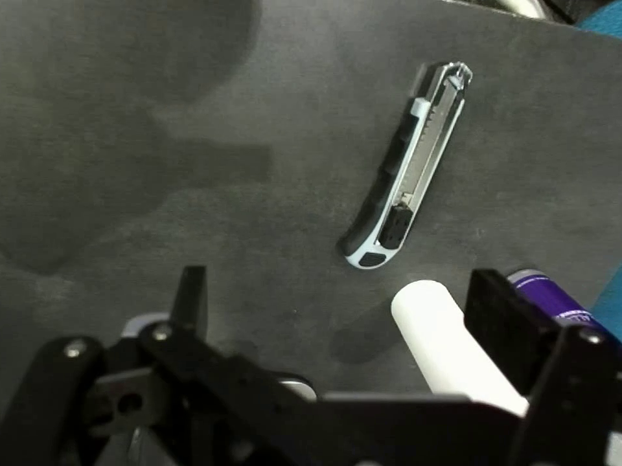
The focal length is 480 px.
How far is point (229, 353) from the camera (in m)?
0.43
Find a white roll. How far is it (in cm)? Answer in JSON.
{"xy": [459, 369], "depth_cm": 33.4}
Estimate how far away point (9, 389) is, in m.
0.43
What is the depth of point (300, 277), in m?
0.40
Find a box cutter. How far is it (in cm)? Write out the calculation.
Location: (372, 241)
Opposite edges: (358, 267), (463, 64)
Span in the image = sqrt((463 - 358)^2 + (267 - 64)^2) = 229 px
True span ≈ 16.0 cm
Distance = focal length * true span / span in the image = 480 * 16.0 / 229 = 33.5 cm
